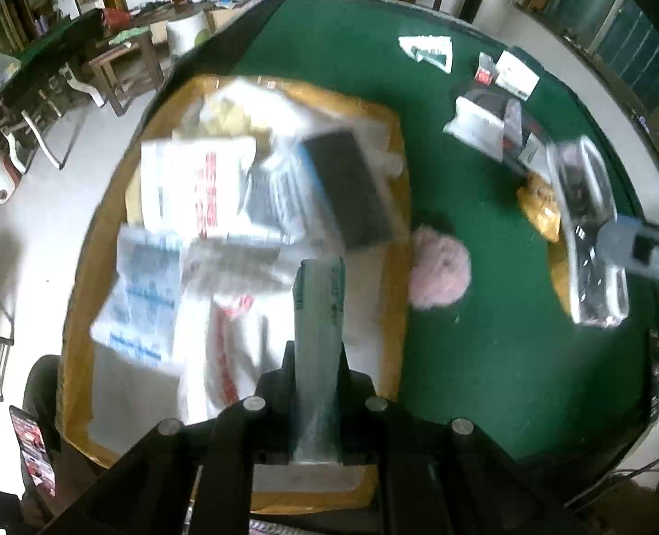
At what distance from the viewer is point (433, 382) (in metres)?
0.176

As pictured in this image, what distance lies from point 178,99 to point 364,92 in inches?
7.88

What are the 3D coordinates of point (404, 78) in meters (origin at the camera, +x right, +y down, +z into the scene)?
(0.102, -0.247, 0.299)

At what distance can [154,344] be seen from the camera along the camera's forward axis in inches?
5.59

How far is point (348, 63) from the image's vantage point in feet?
0.977

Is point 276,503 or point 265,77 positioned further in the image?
point 265,77

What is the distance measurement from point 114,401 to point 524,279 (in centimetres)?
34.3

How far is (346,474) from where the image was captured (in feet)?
0.458

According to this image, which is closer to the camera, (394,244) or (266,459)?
(266,459)

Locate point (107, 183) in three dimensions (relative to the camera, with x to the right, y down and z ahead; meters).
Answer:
(-1.117, -0.443, 1.052)

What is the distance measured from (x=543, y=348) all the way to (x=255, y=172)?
28.7 cm

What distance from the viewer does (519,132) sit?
0.930ft

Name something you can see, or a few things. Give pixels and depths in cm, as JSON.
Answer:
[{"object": "cardboard box", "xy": [397, 186], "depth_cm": 18.5}, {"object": "green packet", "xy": [320, 315], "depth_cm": 10.2}]

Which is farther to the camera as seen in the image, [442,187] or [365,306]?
[442,187]

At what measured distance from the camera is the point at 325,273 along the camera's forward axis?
0.342 feet

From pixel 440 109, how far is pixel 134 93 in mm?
1950

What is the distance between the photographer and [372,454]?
6.7 centimetres

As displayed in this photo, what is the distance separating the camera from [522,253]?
0.738ft
